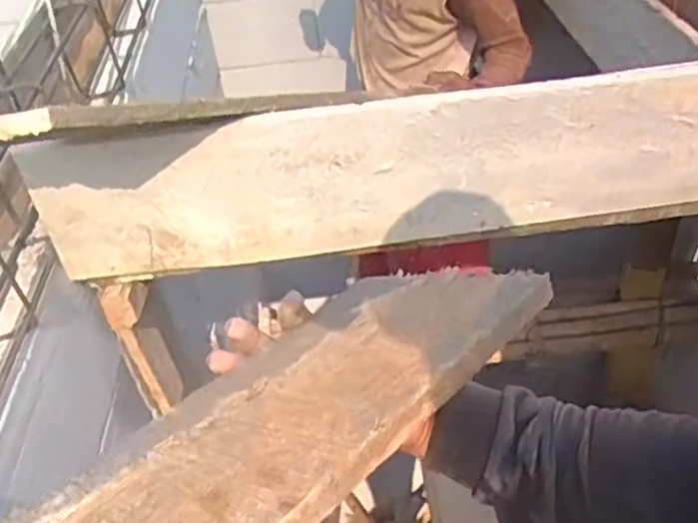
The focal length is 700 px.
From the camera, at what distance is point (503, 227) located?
2.801 feet

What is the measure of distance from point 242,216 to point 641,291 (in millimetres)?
2026

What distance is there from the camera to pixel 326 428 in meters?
0.36

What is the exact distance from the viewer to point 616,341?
7.636 feet

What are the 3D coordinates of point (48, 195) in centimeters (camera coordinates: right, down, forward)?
(-31.6, -7.0, 75.0)

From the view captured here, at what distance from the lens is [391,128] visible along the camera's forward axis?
73.7 cm

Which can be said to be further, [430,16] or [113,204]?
[430,16]

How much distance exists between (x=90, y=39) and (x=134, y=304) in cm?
54.1

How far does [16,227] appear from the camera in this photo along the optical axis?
2.785 ft

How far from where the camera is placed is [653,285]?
97.67 inches

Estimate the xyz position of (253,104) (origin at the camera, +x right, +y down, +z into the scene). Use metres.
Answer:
(-0.099, -0.163, 0.725)

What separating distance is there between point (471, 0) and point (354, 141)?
0.54 metres

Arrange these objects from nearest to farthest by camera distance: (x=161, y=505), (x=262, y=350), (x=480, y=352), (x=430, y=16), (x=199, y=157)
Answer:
(x=161, y=505) → (x=480, y=352) → (x=262, y=350) → (x=199, y=157) → (x=430, y=16)

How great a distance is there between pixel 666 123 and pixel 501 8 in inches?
18.80

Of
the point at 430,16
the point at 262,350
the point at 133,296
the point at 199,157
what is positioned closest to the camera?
the point at 262,350

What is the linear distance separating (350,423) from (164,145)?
46.6 centimetres

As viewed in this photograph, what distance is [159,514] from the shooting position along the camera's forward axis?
1.105 feet

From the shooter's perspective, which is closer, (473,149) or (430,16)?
(473,149)

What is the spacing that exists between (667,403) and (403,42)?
1.66 metres

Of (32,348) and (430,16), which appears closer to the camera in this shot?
(32,348)

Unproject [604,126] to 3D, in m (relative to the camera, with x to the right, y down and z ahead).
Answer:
(0.291, -0.154, 0.777)

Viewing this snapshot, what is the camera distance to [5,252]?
83.9 cm

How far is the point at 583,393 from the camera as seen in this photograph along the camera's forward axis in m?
2.35
